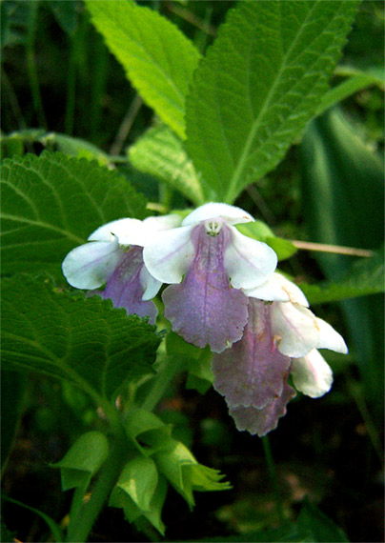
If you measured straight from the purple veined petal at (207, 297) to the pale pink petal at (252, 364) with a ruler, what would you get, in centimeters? 2.3 cm
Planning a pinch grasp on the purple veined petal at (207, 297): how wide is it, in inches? 0.8 in
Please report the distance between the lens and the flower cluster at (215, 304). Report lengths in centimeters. 23.1 cm
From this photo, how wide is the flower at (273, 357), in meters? 0.027 m
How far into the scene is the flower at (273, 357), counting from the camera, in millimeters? 241 mm
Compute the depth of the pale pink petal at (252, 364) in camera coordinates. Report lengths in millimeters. 240 mm
